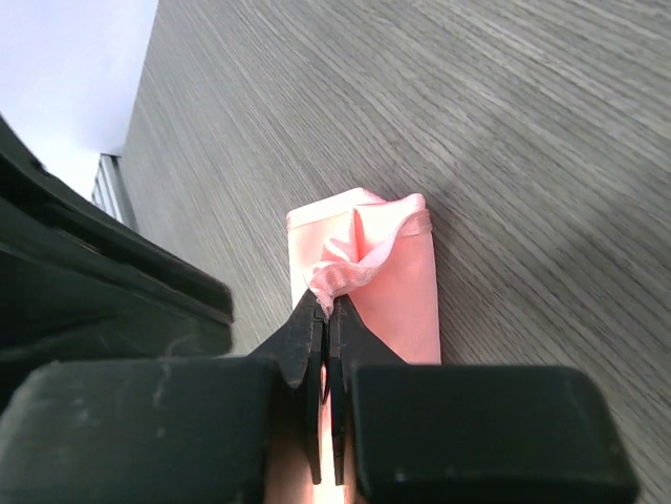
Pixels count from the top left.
closer: the spot at pixel [634, 60] or the spot at pixel [85, 380]	the spot at pixel [85, 380]
more distant of the spot at pixel [197, 238] / the spot at pixel [448, 33]	the spot at pixel [197, 238]
viewer distance to the spot at pixel [23, 333]	11.4 centimetres
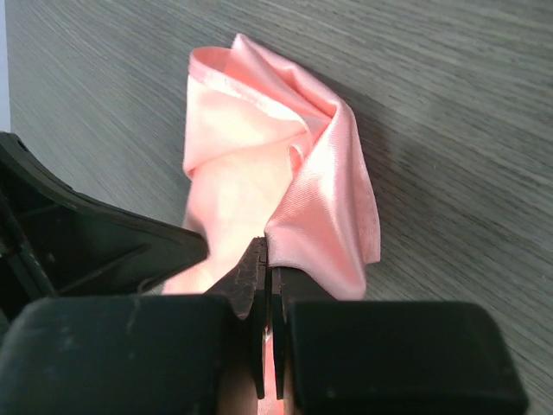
closer: the spot at pixel [376, 213] or the spot at pixel [489, 147]	the spot at pixel [489, 147]
more distant of the spot at pixel [354, 209] / the spot at pixel [30, 60]	the spot at pixel [30, 60]
viewer distance to the spot at pixel [496, 232]	11.5 centimetres
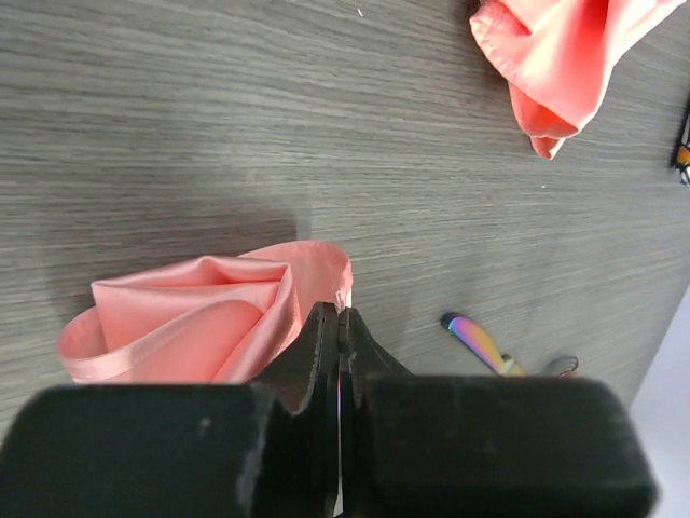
closer: the spot at pixel [650, 139] or the spot at pixel [159, 297]	the spot at pixel [159, 297]
more distant of the spot at pixel [414, 49] / the spot at pixel [461, 132]	the spot at pixel [461, 132]
viewer distance to the spot at pixel [135, 179]	14.1 centimetres
